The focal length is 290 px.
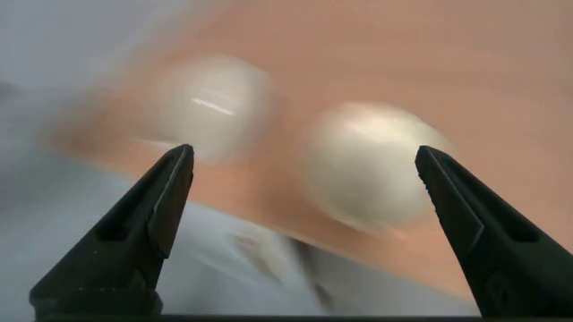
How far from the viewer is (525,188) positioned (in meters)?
0.29

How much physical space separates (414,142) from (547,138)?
13.6 centimetres

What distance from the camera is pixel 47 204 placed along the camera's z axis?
54.4 cm

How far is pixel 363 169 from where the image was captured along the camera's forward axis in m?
0.34

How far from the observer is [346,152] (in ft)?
1.18

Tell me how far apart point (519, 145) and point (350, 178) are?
185 mm

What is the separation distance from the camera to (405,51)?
0.47 meters

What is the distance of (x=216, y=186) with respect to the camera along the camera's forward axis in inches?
15.66

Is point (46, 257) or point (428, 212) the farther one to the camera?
point (46, 257)

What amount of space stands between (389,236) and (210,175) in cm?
24.7

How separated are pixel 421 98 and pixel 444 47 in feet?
0.37

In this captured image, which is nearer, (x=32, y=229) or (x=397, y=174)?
(x=397, y=174)

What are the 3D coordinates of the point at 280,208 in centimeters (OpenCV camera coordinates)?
(-0.5, 5.7, 34.9)

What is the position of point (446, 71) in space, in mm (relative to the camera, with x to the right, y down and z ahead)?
(232, -129, 419)

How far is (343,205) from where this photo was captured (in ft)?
1.07

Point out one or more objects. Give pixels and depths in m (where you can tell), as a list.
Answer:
- deeper white bowl (208, 102)
- shallower cream bowl (372, 161): 0.346 m

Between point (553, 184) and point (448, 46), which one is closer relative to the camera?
point (553, 184)

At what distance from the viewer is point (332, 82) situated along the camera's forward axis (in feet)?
1.54
